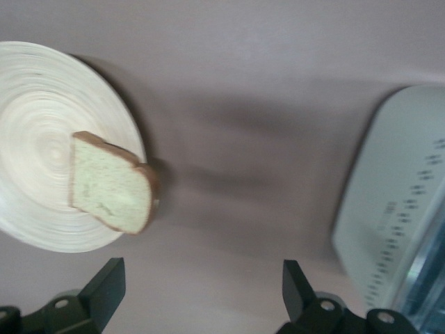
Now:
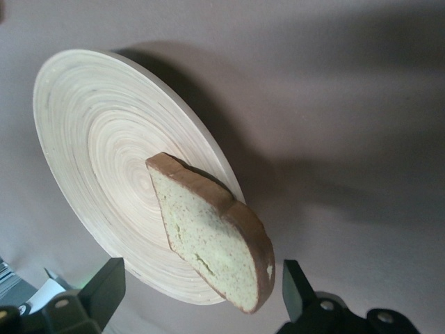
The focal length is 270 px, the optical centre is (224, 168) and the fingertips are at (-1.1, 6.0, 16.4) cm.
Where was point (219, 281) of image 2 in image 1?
[117, 218]
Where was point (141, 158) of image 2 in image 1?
[61, 132]
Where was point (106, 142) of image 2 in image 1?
[27, 114]
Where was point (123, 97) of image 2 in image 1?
[67, 86]
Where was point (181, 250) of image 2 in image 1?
[83, 203]
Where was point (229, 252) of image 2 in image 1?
[133, 192]
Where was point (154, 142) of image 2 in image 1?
[80, 123]
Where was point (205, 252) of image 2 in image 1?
[111, 198]
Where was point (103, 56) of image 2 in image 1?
[65, 57]
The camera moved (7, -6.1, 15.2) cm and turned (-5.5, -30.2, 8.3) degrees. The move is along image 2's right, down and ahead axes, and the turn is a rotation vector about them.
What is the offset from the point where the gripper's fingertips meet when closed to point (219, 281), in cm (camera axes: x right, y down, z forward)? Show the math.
Match in image 1: (117, 218)
Lens distortion: small
Without the rotation = (117, 218) rotated by (5.5, 30.2, -8.3) degrees = (271, 193)
Parallax in y = 193 - 281 = -88 px
Pixels from centre = 193 - 168 = 25 px
Depth = (focal length × move down - pixels from centre × move ahead) / parallax = (270 × (-6.1) - 25 × 15.2) / (-88) = (-1647 - 380) / (-88) = -2027 / (-88) = 23.0 cm
Right of the camera = (x - centre x) × depth / focal length = (219 - 224) × 23.0 / 270 = -0.4 cm
Down from the camera = (y - centre y) × depth / focal length = (281 - 168) × 23.0 / 270 = 9.6 cm
From the fingertips = (right, down, depth) - fingertips = (-0.4, 9.6, 23.0) - (-1.1, 6.0, 16.4) = (0.7, 3.6, 6.6) cm
Between the fingers? no
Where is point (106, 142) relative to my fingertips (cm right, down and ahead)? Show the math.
Match in image 1: (27, 114)
Lens distortion: small
Without the rotation = (27, 114) rotated by (5.5, 30.2, -8.3) degrees = (188, 114)
Parallax in x = 188 - 106 = 82 px
Pixels from centre = 188 - 224 = -36 px
Depth = (focal length × move right - pixels from centre × move ahead) / parallax = (270 × 7 - (-36) × 15.2) / 82 = (1890 - (-547.2)) / 82 = 2437.2 / 82 = 29.7 cm
Right of the camera = (x - centre x) × depth / focal length = (106 - 224) × 29.7 / 270 = -13.0 cm
Down from the camera = (y - centre y) × depth / focal length = (142 - 168) × 29.7 / 270 = -2.9 cm
From the fingertips = (right, down, depth) - fingertips = (-13.0, -2.9, 29.7) - (-1.1, 6.0, 16.4) = (-11.9, -8.9, 13.3) cm
Between the fingers? no
